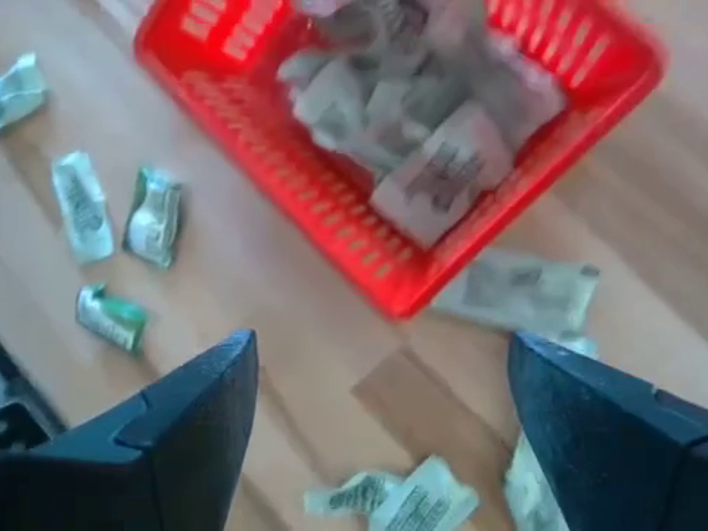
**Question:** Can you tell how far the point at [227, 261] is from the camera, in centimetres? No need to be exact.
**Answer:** Approximately 25 cm.

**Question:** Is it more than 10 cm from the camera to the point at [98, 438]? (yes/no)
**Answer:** No

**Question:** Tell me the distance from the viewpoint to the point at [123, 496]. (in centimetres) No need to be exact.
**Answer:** 5 cm.

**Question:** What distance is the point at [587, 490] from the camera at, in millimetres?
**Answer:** Roughly 79 mm.

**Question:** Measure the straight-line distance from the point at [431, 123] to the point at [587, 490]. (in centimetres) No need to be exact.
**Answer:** Estimated: 14 cm.

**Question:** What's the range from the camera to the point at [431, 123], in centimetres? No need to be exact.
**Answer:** I'd estimate 19 cm.

